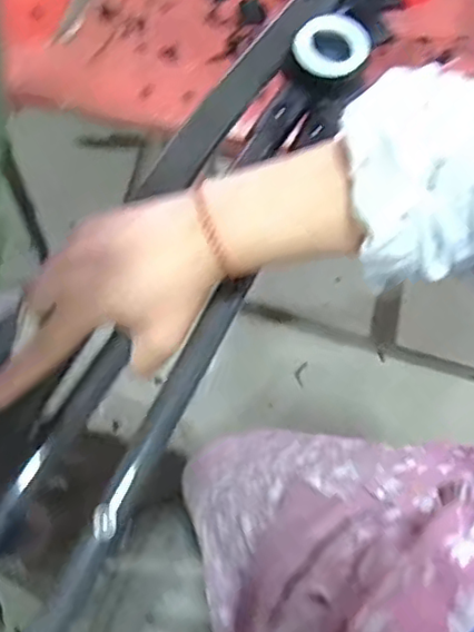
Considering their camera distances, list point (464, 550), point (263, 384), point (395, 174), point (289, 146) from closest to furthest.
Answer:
point (464, 550) < point (395, 174) < point (289, 146) < point (263, 384)

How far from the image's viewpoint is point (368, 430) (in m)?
1.414

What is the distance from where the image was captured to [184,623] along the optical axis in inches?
50.02

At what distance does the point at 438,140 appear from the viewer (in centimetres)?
31.2

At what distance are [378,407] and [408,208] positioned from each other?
1141mm

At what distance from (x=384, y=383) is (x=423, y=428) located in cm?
11.8

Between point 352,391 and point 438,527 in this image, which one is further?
point 352,391

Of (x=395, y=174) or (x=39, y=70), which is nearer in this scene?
(x=395, y=174)

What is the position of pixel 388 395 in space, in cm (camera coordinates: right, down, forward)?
(30.9, 16.1, 142.2)

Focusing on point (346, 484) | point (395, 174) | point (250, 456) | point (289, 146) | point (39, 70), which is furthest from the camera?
point (250, 456)

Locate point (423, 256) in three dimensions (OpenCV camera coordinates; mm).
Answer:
(92, -30, 339)

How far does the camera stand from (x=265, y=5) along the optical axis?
718 mm

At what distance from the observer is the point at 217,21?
0.710 meters

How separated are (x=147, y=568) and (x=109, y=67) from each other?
917mm

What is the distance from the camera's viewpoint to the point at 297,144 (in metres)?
0.467

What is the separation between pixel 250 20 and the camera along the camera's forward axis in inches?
28.18

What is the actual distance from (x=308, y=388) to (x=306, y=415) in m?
0.054

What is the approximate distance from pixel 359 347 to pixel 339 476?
838 millimetres

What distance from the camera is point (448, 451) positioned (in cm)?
54.2

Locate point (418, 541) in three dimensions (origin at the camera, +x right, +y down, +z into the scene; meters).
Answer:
(0.071, 0.087, 0.275)

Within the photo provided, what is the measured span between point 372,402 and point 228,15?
0.909 meters

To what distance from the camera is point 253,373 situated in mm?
1408

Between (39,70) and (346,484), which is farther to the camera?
(39,70)
